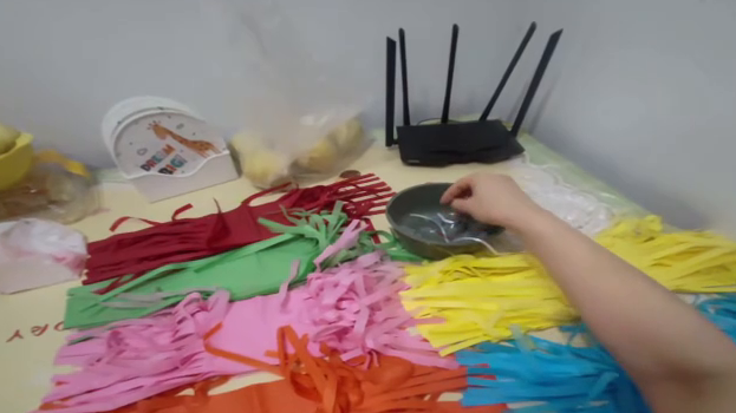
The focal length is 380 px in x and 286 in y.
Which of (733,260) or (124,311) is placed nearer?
(124,311)

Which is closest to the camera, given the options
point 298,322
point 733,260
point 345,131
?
point 298,322

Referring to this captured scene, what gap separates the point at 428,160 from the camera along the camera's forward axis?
69.8 cm

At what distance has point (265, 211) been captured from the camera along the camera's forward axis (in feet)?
1.982

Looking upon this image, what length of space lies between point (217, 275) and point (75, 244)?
0.758 ft

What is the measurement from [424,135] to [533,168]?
208mm

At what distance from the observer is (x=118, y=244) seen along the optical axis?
1.747 feet

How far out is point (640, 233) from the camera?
518 mm

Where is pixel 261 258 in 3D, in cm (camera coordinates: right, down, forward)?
(-15.0, 9.6, 51.7)

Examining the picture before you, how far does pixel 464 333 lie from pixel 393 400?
0.396 feet

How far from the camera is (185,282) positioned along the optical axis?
47.6cm

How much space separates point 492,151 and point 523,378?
506mm

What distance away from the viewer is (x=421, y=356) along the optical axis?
35.8 cm

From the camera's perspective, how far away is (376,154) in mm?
767

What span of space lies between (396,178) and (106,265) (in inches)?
18.91

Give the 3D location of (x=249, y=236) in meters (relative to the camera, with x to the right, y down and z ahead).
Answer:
(-0.174, 0.059, 0.553)

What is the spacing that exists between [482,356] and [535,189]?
1.212 ft

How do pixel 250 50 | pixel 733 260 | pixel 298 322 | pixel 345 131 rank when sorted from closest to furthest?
pixel 298 322 → pixel 733 260 → pixel 250 50 → pixel 345 131

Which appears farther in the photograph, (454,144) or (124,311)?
(454,144)

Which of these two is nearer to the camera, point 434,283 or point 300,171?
point 434,283

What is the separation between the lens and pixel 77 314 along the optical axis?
42.4 centimetres

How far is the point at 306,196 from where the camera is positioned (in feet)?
2.040

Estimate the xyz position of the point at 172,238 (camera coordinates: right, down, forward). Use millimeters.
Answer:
(-285, 61, 542)
